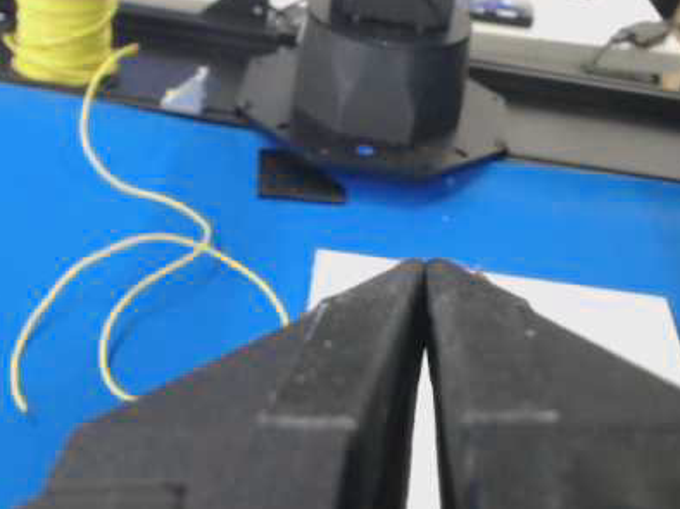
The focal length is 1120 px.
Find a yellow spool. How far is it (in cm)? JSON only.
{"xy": [64, 12], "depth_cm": 75.2}
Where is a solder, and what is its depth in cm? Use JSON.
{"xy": [154, 237], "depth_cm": 62.5}
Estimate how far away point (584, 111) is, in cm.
90.0
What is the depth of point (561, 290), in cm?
65.1
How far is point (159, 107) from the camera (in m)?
0.775
